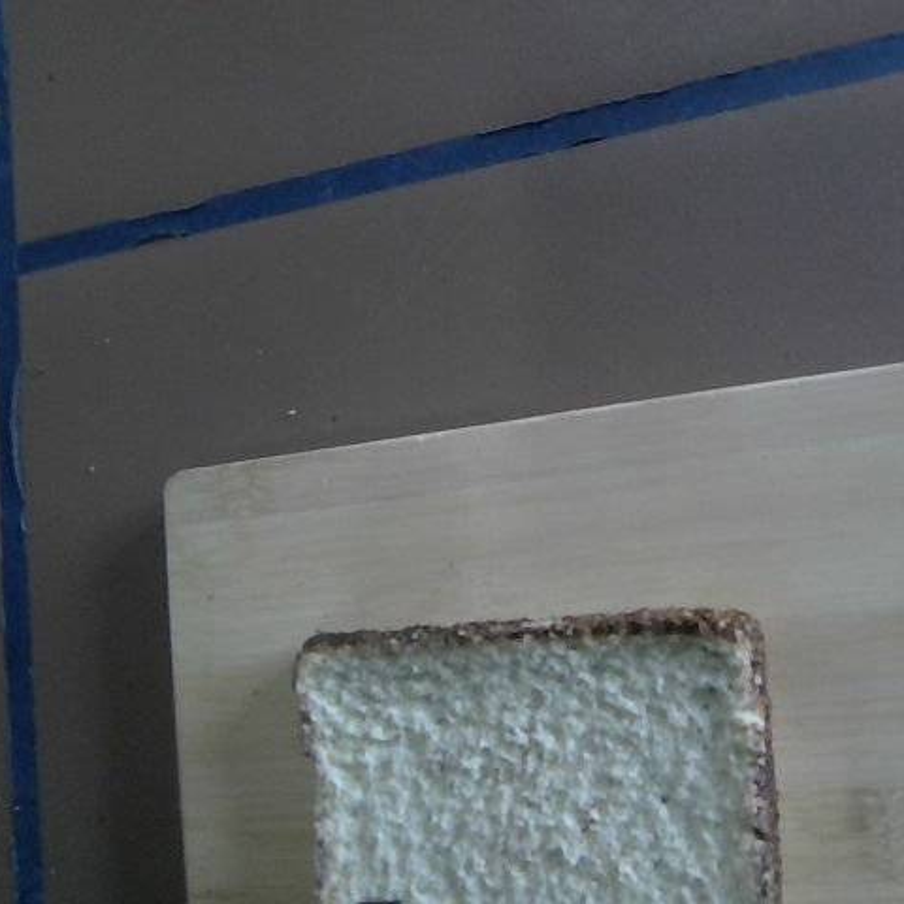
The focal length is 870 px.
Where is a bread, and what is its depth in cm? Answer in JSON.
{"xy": [558, 761], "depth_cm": 19.6}
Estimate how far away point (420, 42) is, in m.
0.249
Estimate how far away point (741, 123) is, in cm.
22.7
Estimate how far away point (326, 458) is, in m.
0.232
